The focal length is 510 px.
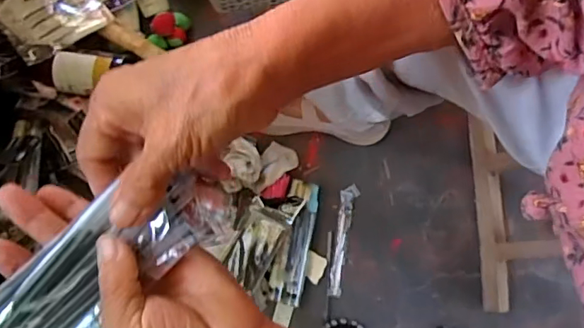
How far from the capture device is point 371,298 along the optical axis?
2.391 feet

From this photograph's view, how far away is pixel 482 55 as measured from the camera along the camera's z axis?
28.4cm

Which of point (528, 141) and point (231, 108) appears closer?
point (231, 108)

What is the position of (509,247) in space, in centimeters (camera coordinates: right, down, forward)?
(30.1, 11.6, 69.8)

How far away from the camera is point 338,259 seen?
0.734 m

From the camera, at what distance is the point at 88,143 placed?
0.848 ft

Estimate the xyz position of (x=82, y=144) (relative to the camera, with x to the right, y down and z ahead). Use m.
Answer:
(-0.108, -0.010, 0.260)

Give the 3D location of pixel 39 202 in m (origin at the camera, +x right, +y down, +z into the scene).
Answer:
(-0.140, 0.021, 0.280)

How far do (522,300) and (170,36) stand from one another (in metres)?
0.650

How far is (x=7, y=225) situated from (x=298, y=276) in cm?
40.6

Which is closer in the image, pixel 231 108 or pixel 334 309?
pixel 231 108

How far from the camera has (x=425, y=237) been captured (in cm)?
74.5

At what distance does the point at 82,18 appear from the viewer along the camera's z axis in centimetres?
74.3

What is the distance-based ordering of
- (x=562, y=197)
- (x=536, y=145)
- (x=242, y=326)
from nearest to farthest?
1. (x=242, y=326)
2. (x=562, y=197)
3. (x=536, y=145)

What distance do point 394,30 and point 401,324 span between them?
0.561 m

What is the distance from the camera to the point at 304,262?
71.9 cm

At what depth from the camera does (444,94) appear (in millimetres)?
408

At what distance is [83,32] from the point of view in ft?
2.424

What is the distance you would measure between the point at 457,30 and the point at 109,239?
0.210 meters

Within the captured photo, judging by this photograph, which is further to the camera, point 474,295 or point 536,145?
point 474,295

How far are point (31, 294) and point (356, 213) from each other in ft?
1.797

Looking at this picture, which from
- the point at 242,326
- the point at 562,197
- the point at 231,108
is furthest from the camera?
the point at 562,197

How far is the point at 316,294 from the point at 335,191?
15.1 cm
